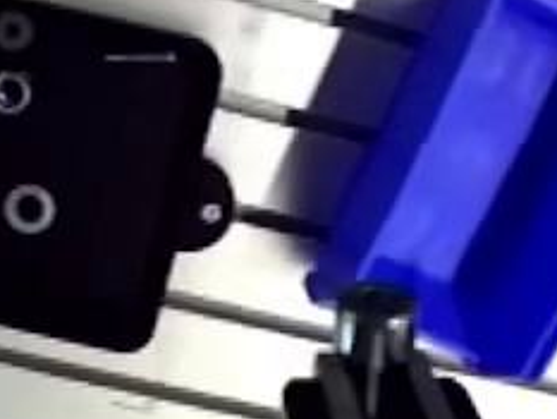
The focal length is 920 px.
* **which nearer the bin at <507, 173> vs the small metal bolt at <371, 317>:** the small metal bolt
* **camera-to-surface at <237, 357> distance:** 45 centimeters
* **camera depth of the surface at <340, 166>:** 43 centimeters
* **nearer of the surface at <228, 391> and the surface at <398, 175>:** the surface at <398, 175>
* **the surface at <13, 44> depth estimate:** 39 centimeters
* **the surface at <505, 125> distance from viewpoint:** 43 centimeters
* **the surface at <323, 5> depth (from camera):** 42 centimeters
